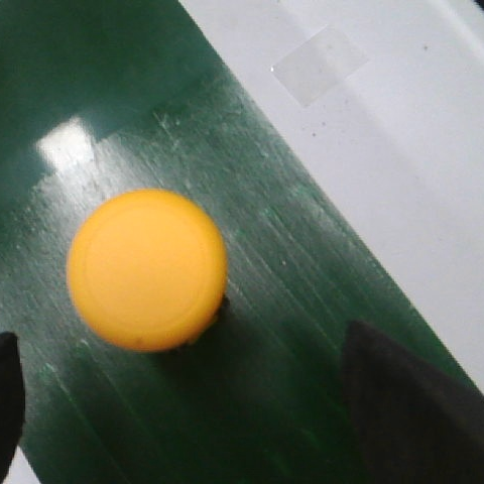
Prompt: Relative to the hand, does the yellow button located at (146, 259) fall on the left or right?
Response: left

